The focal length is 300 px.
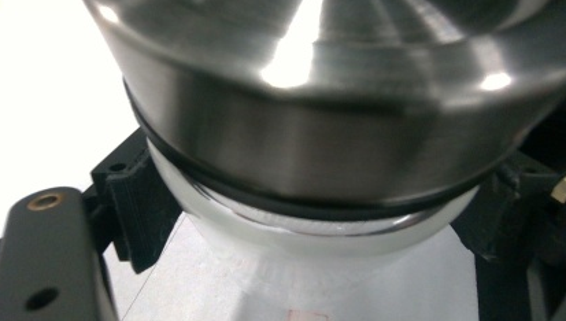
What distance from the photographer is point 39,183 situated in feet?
0.682

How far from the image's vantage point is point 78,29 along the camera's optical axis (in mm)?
316

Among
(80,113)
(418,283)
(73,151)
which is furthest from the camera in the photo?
(80,113)

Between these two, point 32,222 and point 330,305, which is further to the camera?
point 330,305

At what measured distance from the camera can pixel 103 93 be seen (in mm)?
264

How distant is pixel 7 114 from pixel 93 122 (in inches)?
2.58

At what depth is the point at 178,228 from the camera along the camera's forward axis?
20.0cm

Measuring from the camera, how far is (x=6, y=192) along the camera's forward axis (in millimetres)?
201

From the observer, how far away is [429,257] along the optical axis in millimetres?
210

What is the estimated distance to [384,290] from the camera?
0.631ft

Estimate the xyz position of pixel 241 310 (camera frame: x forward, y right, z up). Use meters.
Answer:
(0.175, -0.024, -0.088)

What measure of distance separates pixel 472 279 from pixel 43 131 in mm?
338

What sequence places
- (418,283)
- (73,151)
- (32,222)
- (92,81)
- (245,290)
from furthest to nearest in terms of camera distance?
(92,81) > (73,151) > (418,283) > (245,290) > (32,222)

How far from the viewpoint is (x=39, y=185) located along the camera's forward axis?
207 mm

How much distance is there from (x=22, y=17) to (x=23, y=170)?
0.696 feet

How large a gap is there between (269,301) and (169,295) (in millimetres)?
59

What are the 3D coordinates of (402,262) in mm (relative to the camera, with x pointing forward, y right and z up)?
(205, 83, -71)

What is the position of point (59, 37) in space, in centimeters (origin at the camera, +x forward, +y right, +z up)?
(30.3, -22.8, 12.5)

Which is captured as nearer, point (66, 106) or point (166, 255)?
point (166, 255)

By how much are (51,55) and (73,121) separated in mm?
96

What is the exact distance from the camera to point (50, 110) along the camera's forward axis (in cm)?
24.6

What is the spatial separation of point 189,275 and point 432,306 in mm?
155

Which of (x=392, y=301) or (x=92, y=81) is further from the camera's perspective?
(x=92, y=81)
